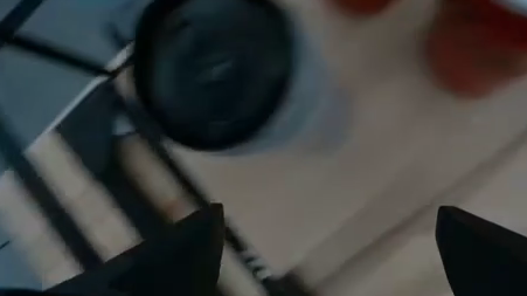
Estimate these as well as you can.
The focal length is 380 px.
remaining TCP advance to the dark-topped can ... 0.6 inches
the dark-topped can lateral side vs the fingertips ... Left
